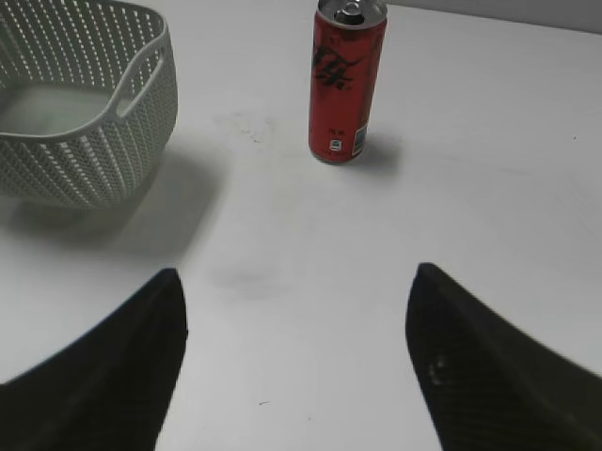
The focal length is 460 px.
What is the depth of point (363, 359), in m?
0.32
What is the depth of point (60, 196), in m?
0.32
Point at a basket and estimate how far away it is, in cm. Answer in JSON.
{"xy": [95, 141], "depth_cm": 28.5}
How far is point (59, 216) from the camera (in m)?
0.39
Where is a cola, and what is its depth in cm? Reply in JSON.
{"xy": [347, 84], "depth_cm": 36.4}
